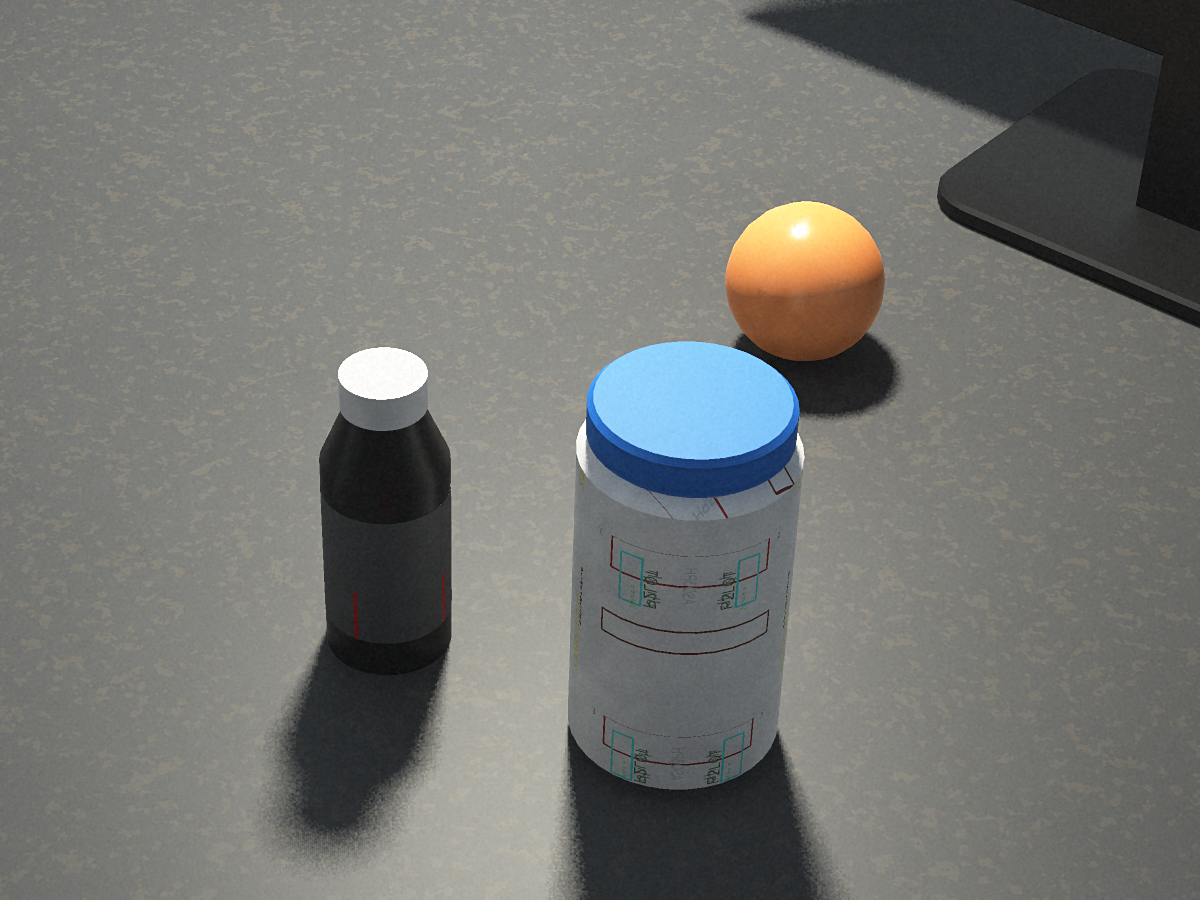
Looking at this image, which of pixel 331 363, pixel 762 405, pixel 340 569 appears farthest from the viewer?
pixel 331 363

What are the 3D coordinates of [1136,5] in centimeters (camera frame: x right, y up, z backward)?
(24.0, 19.9, -114.4)

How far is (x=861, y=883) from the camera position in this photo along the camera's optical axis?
32.94 inches

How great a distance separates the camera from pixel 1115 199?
116.5 centimetres

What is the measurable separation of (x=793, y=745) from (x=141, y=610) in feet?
0.796

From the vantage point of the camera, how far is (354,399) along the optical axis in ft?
2.786

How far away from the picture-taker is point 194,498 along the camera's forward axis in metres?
0.987

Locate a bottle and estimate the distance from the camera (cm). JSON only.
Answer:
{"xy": [386, 518], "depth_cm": 86.7}

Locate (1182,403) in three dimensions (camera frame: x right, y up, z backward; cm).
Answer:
(24.0, 1.9, -105.7)

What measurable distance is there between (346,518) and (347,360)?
0.054 meters

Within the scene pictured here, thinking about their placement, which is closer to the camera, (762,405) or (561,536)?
(762,405)

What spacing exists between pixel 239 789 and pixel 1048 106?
1.880 feet

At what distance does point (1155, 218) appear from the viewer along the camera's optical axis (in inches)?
45.39

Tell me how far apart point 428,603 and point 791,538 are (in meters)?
0.145

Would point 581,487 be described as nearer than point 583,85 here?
Yes

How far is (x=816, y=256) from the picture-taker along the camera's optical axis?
1029 mm

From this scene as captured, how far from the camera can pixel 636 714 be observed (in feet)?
2.767

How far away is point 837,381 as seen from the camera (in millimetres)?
1062
